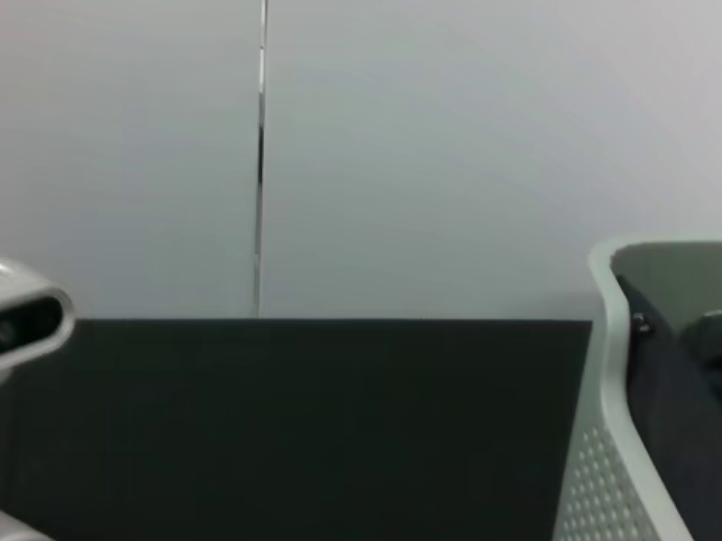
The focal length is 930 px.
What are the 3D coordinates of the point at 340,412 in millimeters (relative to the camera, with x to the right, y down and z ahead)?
(-14, 94, 615)

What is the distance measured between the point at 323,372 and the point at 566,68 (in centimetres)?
27.8

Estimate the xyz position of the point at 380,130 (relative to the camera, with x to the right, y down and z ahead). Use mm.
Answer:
(14, -101, 675)

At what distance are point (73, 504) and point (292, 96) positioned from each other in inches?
12.15

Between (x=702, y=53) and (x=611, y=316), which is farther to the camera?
(x=702, y=53)

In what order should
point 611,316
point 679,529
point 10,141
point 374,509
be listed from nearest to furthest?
point 679,529, point 611,316, point 374,509, point 10,141

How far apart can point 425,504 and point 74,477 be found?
0.201 metres

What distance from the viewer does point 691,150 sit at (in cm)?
71.7

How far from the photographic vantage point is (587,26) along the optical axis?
661mm

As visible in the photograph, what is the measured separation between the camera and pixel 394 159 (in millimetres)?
688

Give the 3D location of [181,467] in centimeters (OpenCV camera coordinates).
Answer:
(-10.5, 11.6, 54.8)

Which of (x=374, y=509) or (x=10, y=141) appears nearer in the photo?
(x=374, y=509)

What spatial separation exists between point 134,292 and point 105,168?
0.101 meters

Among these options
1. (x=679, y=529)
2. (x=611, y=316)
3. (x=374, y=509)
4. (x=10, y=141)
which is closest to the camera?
(x=679, y=529)

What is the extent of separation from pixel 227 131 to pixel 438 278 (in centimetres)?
20.3

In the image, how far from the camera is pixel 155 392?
0.611 m

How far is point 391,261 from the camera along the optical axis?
72.6cm

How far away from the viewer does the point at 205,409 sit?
0.601m

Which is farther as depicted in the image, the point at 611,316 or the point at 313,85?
the point at 313,85

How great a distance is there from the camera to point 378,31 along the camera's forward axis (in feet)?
2.107

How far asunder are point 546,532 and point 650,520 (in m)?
0.226

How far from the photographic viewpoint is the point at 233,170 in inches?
26.57

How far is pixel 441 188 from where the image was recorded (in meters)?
0.703
